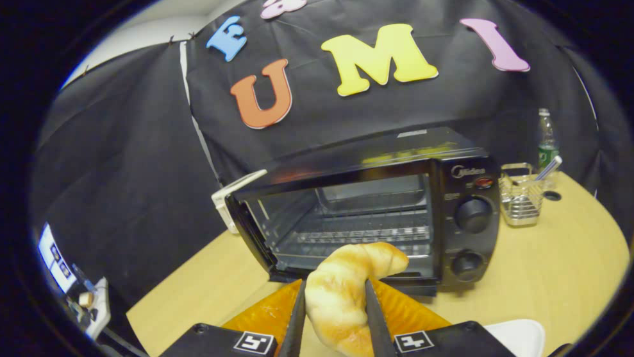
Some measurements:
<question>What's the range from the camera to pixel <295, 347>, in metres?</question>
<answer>0.063 metres</answer>
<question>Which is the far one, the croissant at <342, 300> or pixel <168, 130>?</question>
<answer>pixel <168, 130></answer>
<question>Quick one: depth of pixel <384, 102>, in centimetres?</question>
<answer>62.4 centimetres</answer>
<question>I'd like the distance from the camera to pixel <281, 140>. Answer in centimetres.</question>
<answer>82.6 centimetres</answer>
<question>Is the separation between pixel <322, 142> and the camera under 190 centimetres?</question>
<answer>yes</answer>
